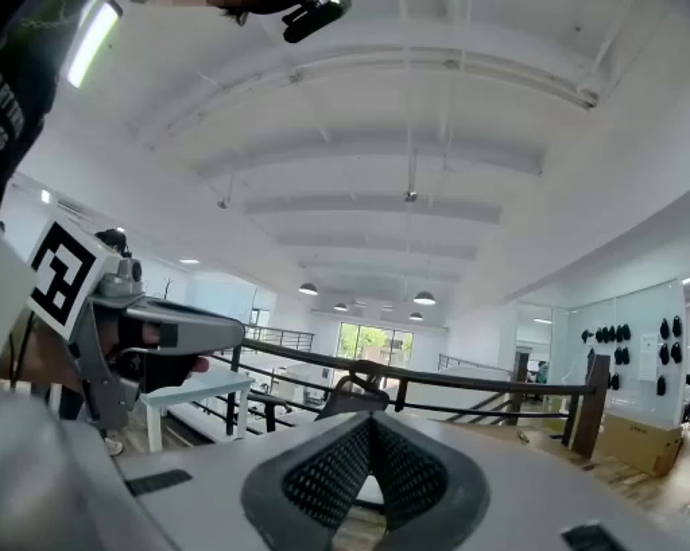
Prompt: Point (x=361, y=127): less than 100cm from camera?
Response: Nope.

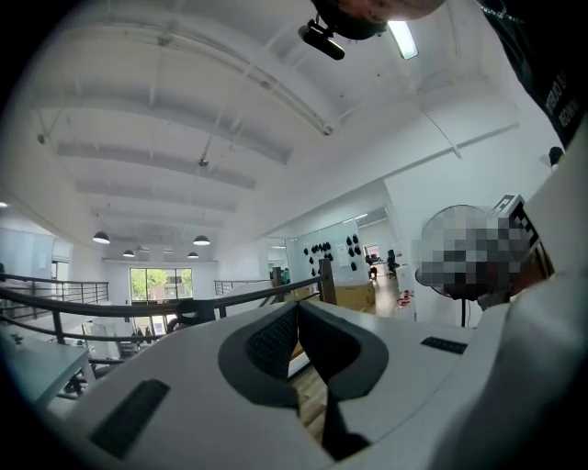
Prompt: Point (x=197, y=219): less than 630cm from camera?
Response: Yep.

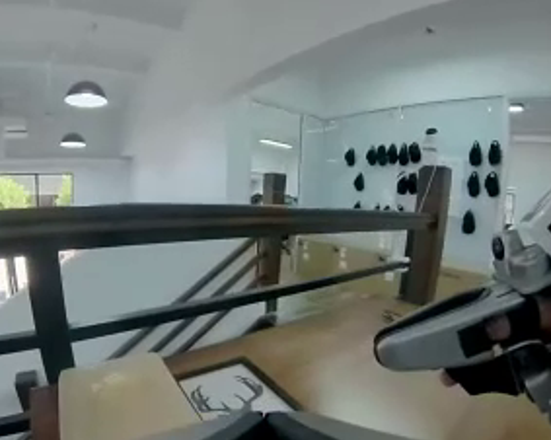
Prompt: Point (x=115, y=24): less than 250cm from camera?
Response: Nope.

